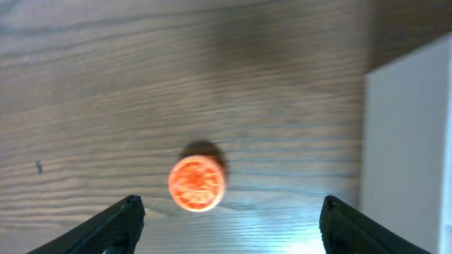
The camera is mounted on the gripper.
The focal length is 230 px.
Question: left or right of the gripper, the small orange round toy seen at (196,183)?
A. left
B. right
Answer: A. left

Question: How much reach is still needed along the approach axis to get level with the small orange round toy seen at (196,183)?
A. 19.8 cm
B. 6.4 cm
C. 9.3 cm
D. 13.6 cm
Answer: C. 9.3 cm

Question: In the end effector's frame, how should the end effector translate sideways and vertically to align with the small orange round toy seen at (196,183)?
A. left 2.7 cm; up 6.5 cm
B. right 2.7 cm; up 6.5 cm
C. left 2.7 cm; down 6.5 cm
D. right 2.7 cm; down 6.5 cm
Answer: C. left 2.7 cm; down 6.5 cm

